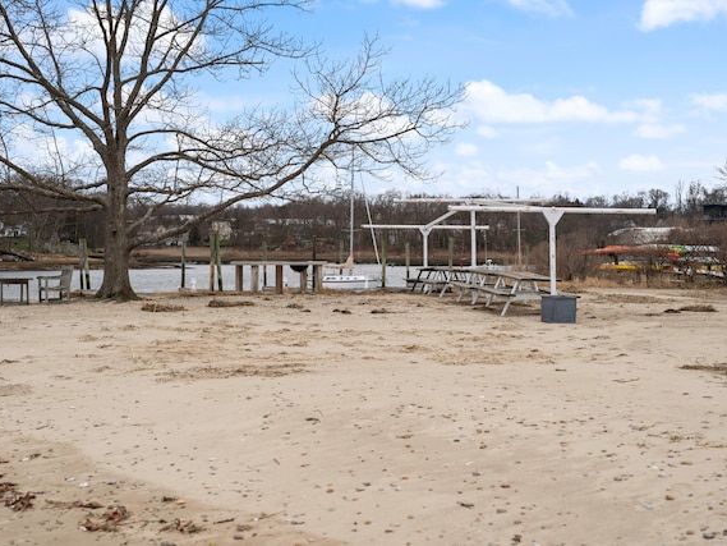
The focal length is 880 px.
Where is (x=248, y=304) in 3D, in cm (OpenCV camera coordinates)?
(-270, 75, 2071)

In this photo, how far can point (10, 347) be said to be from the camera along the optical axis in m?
11.9

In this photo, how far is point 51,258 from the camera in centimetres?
7900

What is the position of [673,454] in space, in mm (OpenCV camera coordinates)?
(1942, 1135, 5524)

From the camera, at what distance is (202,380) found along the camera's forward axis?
8.88 m

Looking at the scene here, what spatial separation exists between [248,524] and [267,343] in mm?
7924

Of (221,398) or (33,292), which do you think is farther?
(33,292)

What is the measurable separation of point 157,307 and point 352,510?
14846mm

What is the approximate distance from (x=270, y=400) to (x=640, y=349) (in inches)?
226

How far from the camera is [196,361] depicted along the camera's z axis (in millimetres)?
10441

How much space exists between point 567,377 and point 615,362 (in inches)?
59.9

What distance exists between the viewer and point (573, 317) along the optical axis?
1599 cm

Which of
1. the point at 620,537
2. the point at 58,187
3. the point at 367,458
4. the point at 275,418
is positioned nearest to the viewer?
the point at 620,537

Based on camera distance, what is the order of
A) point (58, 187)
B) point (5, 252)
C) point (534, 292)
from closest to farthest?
point (534, 292)
point (58, 187)
point (5, 252)

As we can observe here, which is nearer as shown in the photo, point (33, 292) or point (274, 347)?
point (274, 347)

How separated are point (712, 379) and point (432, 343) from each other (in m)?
4.79

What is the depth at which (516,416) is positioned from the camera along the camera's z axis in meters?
6.76

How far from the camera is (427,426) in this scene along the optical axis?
6.49 m

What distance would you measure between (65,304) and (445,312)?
884 cm

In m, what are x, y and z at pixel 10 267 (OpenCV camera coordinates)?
(-27.93, -0.40, 69.81)

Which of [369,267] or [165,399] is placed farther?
[369,267]

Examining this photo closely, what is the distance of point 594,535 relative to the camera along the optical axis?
428 cm

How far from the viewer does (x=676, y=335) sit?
42.1 feet
